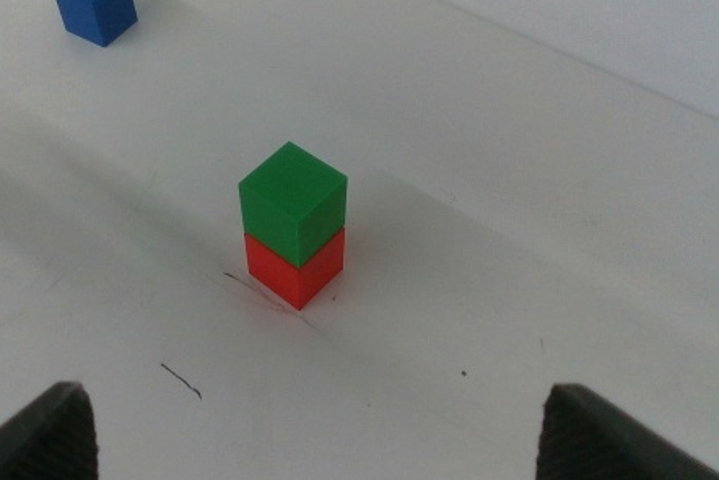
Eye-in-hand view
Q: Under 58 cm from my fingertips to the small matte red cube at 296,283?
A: yes
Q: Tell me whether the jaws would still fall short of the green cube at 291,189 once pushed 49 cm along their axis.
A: no
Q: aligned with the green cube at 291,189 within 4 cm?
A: no
